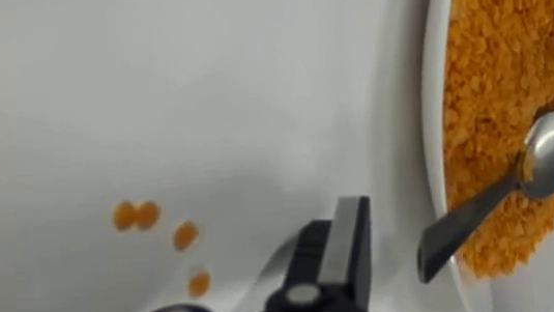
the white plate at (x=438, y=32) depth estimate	16.7 cm.
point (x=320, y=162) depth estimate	15.9 cm.
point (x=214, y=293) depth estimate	13.8 cm.
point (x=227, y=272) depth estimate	14.0 cm.
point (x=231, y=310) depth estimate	14.2 cm.
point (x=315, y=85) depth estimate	15.4 cm.
